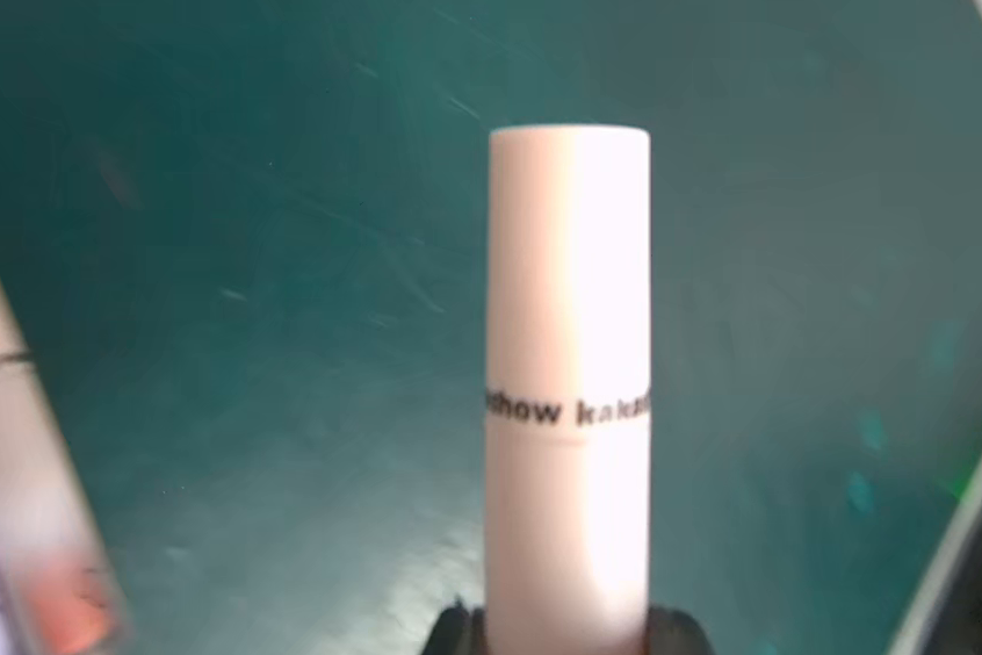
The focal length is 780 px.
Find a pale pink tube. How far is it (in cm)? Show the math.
Position in the image: (570, 175)
Endpoints: (486, 530), (648, 530)
Size in the image = 648 − 486 = 162 px
Physical size ≈ 1.8 cm
Depth = focal length × physical size ÷ size in the image = 780 × 1.8 ÷ 162 = 8.7 cm
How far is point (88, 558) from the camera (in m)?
0.173
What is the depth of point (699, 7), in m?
0.358
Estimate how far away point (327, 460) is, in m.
0.218
